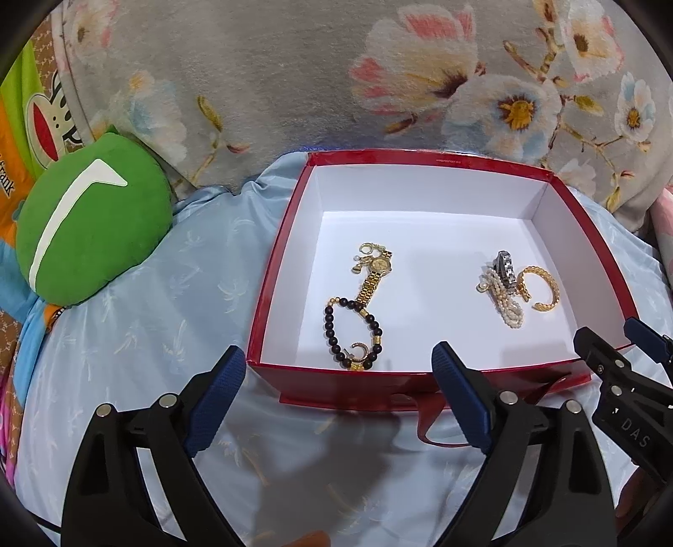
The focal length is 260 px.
Prompt: What's the camera depth reading for the gold watch located at <375, 274>?
Response: About 269 millimetres.

Prompt: Range to the spot at pixel <235, 118>?
Response: About 323 millimetres.

Prompt: Which sits closer to the camera, the red box located at <278, 261> or the grey floral blanket located at <295, 76>, in this frame?
Response: The red box.

Prompt: How far back from the lens is the silver watch located at <505, 269>?
Response: About 232 millimetres.

Prompt: what's the real distance the gold watch located at <375, 274> to the silver watch located at <505, 269>
Response: About 142 millimetres.

